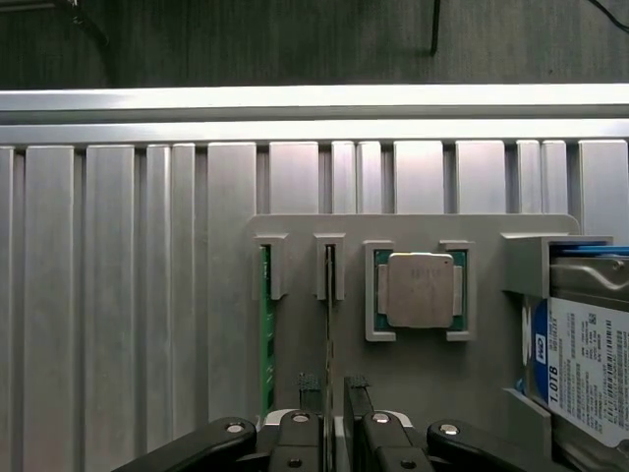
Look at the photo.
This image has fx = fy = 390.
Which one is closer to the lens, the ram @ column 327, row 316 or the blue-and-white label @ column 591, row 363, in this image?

blue-and-white label

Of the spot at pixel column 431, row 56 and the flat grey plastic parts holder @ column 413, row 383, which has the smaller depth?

flat grey plastic parts holder @ column 413, row 383

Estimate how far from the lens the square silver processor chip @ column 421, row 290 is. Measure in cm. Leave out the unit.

22.3

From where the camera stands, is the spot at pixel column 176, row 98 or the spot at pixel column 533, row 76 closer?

spot at pixel column 176, row 98

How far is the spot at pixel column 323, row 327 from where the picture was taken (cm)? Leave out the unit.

23.7

